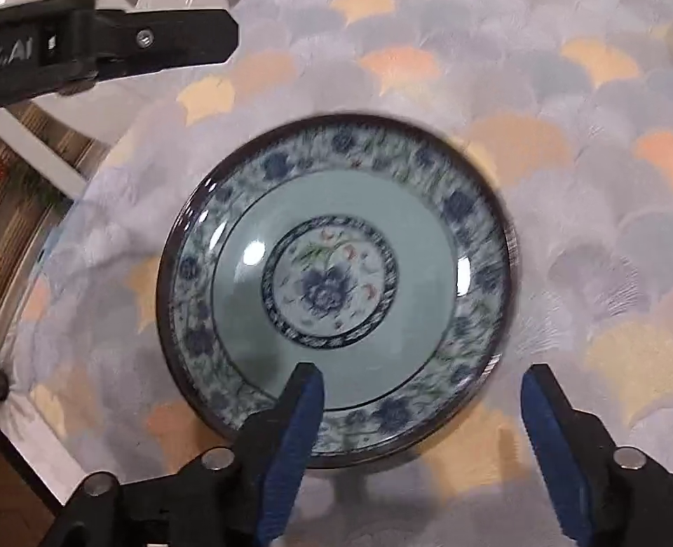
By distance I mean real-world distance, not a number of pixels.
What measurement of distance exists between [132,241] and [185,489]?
0.768 feet

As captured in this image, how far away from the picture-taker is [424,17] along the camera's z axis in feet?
0.927

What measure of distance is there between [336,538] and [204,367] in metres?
0.102

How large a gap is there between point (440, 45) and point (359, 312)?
19.9 cm

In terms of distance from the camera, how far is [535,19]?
259 millimetres

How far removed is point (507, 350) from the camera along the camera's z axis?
187mm

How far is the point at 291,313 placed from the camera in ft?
0.675

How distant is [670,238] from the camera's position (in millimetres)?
181

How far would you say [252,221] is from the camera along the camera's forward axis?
0.229m

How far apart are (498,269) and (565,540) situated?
5.11 inches

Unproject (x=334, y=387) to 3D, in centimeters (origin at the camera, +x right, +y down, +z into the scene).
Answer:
(-0.2, 5.0, 18.8)

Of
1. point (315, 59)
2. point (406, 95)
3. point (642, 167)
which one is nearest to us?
point (642, 167)

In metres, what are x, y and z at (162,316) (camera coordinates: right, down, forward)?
(-0.090, 0.022, 0.208)

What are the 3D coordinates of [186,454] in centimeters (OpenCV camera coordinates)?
(-8.4, 9.5, 21.0)

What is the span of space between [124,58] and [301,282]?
0.136m

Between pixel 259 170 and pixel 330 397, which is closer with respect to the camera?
pixel 330 397

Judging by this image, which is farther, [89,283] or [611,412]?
[89,283]

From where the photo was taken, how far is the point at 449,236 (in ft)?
0.652

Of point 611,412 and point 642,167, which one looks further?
point 642,167

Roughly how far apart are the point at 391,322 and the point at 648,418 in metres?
0.132

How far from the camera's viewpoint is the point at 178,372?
195mm

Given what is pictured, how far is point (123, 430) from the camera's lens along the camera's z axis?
227mm

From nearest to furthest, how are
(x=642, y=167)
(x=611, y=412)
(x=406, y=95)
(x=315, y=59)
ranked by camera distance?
(x=611, y=412), (x=642, y=167), (x=406, y=95), (x=315, y=59)
